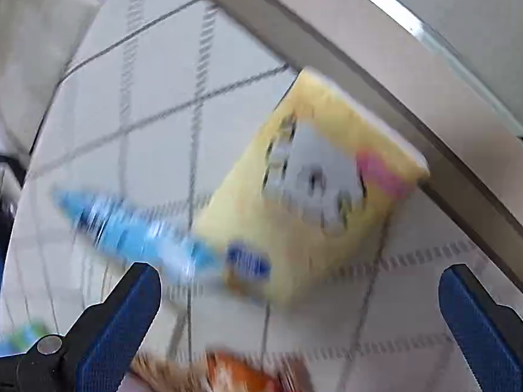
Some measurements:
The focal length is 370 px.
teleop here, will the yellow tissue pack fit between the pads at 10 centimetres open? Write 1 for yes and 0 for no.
1

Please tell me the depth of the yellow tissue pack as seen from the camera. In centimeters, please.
18.0 centimetres

